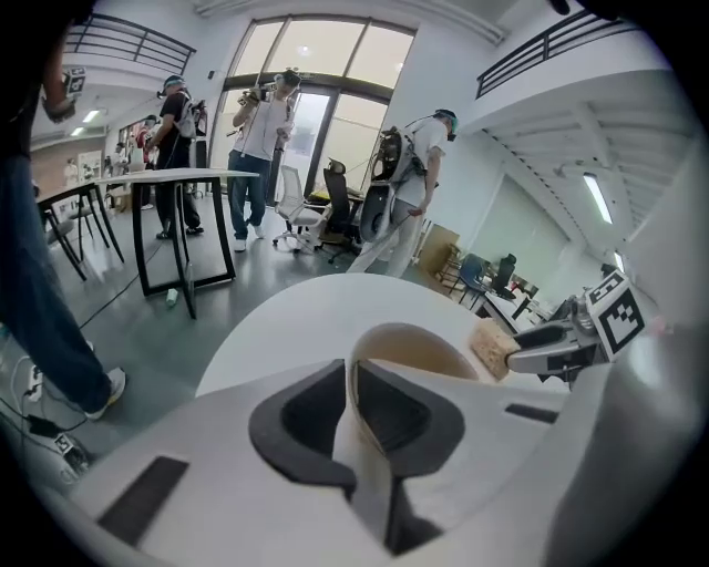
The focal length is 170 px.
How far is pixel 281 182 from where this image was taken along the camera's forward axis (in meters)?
2.75

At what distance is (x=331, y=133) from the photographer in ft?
7.72

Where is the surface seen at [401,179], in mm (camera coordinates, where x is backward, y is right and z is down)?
(-996, 330, -674)

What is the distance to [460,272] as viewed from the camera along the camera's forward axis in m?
2.64

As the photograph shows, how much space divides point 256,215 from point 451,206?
3.06 meters

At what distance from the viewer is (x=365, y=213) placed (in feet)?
4.10

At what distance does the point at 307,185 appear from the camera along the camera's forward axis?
9.150 ft

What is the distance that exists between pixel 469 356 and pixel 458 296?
120.14 inches

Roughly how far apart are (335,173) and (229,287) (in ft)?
5.18

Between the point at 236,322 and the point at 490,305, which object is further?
the point at 490,305

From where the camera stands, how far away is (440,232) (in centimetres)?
281.0

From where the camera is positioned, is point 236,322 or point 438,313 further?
point 236,322

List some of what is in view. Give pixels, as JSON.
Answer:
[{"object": "bowl", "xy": [414, 350]}]

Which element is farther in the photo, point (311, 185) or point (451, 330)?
point (311, 185)

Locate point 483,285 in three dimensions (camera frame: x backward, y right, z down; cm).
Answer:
(-296.8, 274.9, 10.5)

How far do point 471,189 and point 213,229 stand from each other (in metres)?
4.08

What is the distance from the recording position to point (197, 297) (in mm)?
843

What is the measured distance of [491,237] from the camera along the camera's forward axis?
113.11 inches
